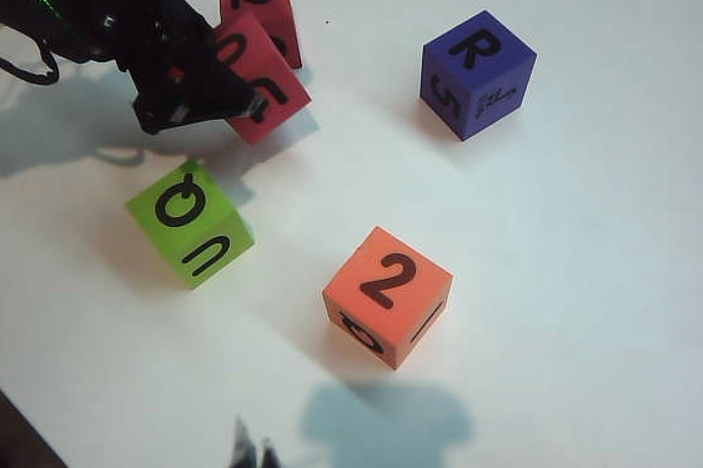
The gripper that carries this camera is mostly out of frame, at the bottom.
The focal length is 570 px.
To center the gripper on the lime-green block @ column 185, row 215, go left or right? left
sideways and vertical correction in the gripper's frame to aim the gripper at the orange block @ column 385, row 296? right 45 millimeters; down 100 millimeters
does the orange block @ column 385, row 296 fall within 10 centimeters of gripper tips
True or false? false
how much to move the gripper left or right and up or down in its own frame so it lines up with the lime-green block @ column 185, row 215 left 71 millimeters; down 82 millimeters
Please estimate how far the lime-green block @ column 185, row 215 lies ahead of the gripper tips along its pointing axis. 233 millimeters
